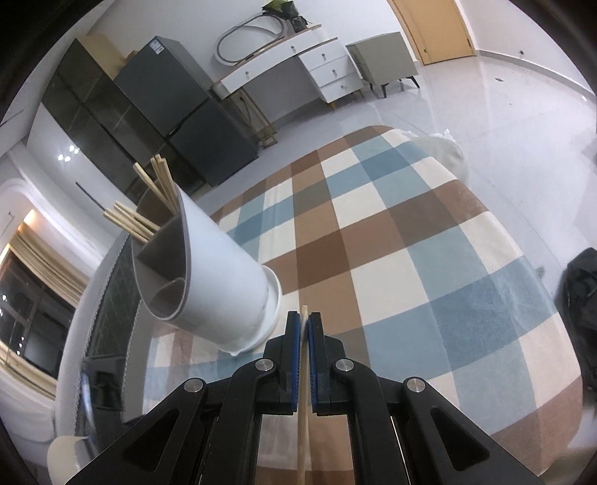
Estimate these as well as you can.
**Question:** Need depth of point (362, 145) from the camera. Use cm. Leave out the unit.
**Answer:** 37.0

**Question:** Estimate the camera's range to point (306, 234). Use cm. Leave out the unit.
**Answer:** 30.8

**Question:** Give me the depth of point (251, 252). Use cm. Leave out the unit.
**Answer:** 35.0

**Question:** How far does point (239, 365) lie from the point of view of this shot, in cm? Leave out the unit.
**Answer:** 23.9

